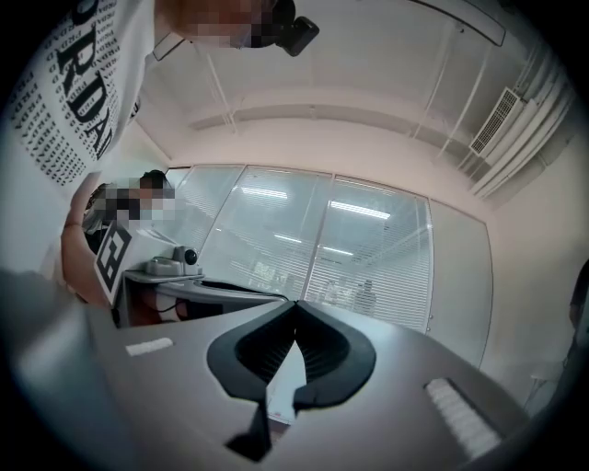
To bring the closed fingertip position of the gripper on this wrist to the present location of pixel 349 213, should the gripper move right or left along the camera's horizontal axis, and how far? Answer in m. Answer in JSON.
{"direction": "right", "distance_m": 0.466}

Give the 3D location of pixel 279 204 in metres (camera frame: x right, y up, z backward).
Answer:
(-0.148, 0.259, -1.238)

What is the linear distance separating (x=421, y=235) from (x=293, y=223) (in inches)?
46.25

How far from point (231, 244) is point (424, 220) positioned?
1821 mm

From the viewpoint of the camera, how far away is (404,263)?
0.96 m

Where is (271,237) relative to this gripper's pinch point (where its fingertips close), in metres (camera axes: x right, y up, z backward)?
(-0.197, 0.015, -1.036)

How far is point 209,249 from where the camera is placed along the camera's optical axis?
3.891ft

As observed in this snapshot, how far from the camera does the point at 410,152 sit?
4.173 feet

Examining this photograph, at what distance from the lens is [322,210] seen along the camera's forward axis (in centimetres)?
116.9

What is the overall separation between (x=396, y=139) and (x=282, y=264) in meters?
2.04

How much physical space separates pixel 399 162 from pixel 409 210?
1.963ft

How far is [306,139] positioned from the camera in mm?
1495

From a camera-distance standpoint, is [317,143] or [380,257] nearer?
[380,257]

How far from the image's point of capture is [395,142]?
1.34 metres

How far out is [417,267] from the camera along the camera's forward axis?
0.93 meters

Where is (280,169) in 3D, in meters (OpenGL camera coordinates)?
(-0.161, 0.666, -1.377)

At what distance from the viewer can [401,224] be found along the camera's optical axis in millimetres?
1068

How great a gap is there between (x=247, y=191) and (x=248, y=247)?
587mm

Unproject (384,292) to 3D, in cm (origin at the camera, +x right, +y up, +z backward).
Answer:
(67.2, -45.4, -90.3)

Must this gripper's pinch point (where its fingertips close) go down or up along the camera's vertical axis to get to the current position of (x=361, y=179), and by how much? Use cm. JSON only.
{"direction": "up", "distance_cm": 57.5}

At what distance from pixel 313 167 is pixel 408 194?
99.8 centimetres

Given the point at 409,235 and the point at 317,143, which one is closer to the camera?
the point at 409,235

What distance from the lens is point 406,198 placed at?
3.714 feet

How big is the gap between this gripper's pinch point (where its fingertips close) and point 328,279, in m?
0.96

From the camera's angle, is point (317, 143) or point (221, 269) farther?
point (317, 143)
